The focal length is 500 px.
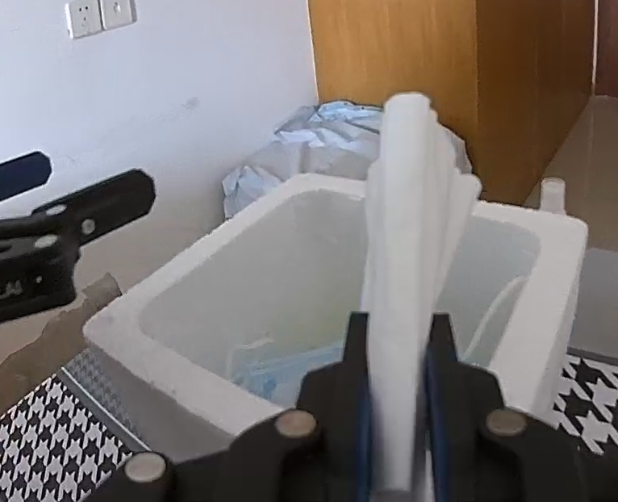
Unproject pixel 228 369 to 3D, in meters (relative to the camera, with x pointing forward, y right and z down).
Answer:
(0.270, -0.046, 0.066)

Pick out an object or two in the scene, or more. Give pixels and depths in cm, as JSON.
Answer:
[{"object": "box", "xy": [204, 289], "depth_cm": 24.1}, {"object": "foam lid", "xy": [410, 216], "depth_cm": 12.1}]

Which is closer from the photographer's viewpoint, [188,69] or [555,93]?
[188,69]

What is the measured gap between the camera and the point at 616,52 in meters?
2.87

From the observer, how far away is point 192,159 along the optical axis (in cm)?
133.0

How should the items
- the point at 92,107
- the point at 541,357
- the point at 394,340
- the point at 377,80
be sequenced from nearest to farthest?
the point at 394,340
the point at 541,357
the point at 92,107
the point at 377,80

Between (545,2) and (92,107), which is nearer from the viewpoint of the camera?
(92,107)

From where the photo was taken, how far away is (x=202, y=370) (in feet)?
0.57

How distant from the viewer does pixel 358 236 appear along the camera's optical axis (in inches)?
11.24

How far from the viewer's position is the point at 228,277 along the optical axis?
253 millimetres

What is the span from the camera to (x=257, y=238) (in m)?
0.27

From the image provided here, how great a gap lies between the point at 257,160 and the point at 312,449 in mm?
1381

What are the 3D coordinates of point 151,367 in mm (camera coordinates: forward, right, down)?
(178, -61, 44)

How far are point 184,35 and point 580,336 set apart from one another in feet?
3.88

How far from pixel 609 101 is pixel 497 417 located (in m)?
3.76

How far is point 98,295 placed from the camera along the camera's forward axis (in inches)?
46.45

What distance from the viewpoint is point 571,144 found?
244.6cm

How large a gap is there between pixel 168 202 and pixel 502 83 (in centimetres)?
110.0
